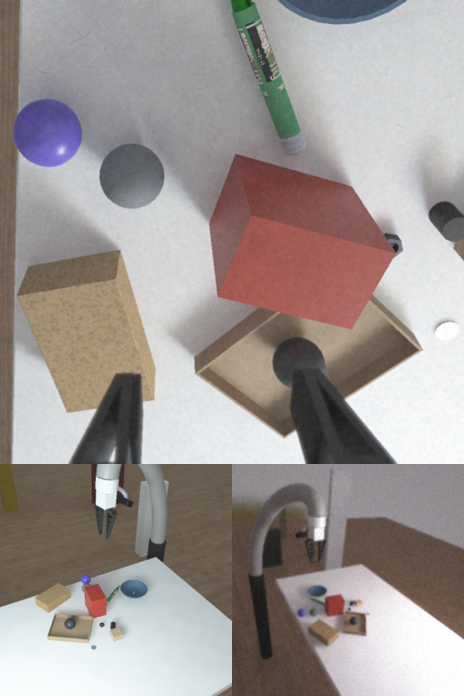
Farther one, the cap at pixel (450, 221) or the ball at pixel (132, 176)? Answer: the cap
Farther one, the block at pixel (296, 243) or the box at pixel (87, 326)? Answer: the box
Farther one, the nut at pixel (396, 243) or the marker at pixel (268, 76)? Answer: the nut
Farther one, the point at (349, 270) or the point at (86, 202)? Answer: the point at (86, 202)
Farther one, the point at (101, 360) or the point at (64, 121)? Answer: the point at (101, 360)
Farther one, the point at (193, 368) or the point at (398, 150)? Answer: the point at (193, 368)
